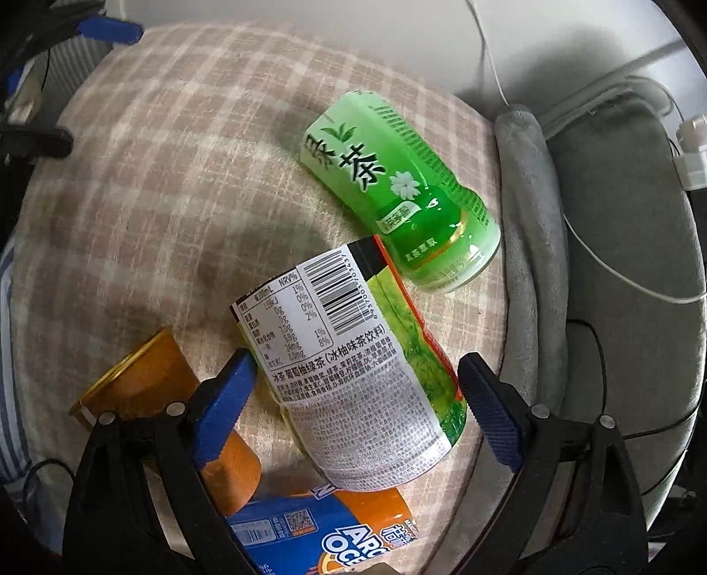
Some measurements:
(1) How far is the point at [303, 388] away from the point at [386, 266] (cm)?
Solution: 5
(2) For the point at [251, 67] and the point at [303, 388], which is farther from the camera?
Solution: point at [251, 67]
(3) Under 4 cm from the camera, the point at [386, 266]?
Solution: no
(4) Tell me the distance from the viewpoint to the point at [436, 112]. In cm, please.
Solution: 22
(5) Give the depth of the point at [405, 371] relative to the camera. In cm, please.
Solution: 9
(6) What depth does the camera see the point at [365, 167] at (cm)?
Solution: 13
